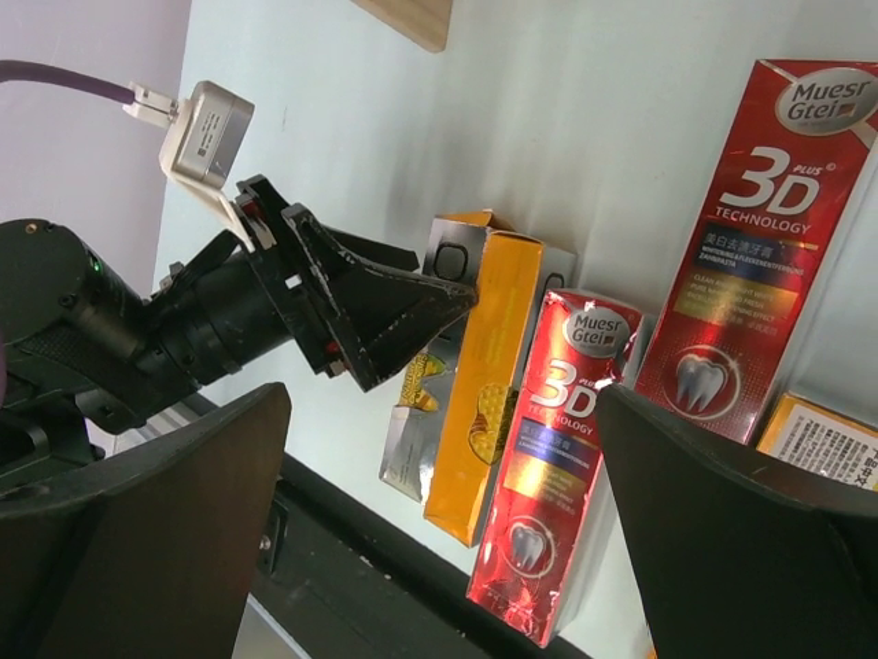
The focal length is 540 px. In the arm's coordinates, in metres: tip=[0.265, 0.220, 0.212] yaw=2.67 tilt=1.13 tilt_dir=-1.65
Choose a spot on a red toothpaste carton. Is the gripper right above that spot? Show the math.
Red toothpaste carton: pixel (803, 133)
Going straight down, the gripper lands at: (668, 388)
Offset right in the picture ≈ 0.076 m
Offset up in the picture ≈ 0.107 m
Picture right, in the arm's axes = (cos(yaw), sin(yaw)) = (cos(2.67), sin(2.67)) = (-0.891, 0.454)
Picture up, in the arm's axes = (-sin(yaw), cos(yaw)) = (-0.454, -0.891)
Move = offset right · picture right + offset up · picture up = 0.076 · (-0.891, 0.454) + 0.107 · (-0.454, -0.891) = (-0.116, -0.061) m
Target = tip + move = (0.265, 0.220) + (-0.116, -0.061) = (0.149, 0.159) m
Length of the move = √((-0.116)² + (-0.061)²) = 0.131 m
Lined up (within 0.02 m)? 0.131 ≥ 0.02, so no
